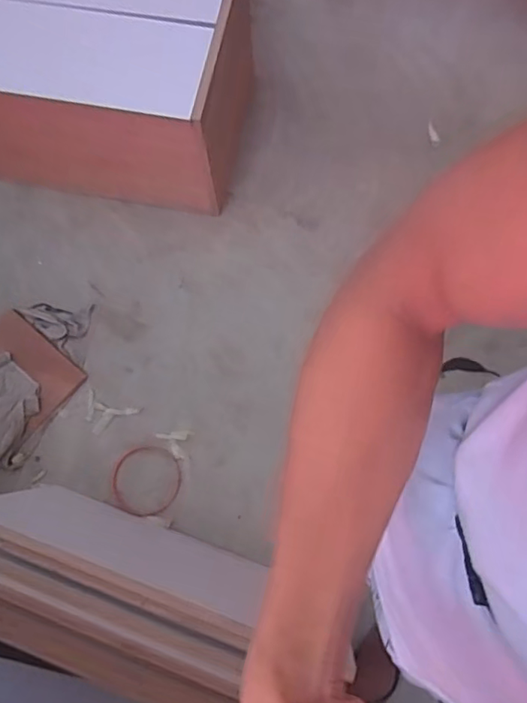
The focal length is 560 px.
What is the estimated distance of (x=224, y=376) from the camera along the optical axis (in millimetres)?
1432

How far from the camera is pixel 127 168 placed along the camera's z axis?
141.1cm

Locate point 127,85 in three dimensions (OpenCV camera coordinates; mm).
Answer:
(-337, -663, 1382)

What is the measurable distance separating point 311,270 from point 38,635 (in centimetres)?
103.6

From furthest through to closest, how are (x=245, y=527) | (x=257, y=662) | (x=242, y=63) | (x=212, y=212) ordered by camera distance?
(x=242, y=63), (x=212, y=212), (x=245, y=527), (x=257, y=662)

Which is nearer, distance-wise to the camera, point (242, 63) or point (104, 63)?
point (104, 63)

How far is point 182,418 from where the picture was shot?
1393mm

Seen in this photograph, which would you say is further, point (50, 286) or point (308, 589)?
point (50, 286)

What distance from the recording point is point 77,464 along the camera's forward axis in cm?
138.6

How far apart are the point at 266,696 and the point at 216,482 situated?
1.10m

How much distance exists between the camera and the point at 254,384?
1.42 metres

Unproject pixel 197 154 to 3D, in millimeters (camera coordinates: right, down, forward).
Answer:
(-151, -455, 1280)

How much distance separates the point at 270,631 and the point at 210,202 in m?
1.35

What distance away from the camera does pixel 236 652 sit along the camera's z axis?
87.9cm

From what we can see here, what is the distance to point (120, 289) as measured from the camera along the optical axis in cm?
152.9

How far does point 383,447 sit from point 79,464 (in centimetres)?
120.5

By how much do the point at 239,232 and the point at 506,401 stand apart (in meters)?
1.24

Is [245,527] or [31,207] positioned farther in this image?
[31,207]

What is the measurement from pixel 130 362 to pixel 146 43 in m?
0.77

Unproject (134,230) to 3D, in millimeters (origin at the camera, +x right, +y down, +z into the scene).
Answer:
(-360, -338, 1550)

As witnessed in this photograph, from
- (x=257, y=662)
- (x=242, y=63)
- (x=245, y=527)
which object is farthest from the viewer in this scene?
(x=242, y=63)

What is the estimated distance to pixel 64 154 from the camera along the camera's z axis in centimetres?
141.9

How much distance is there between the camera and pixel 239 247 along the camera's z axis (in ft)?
4.98
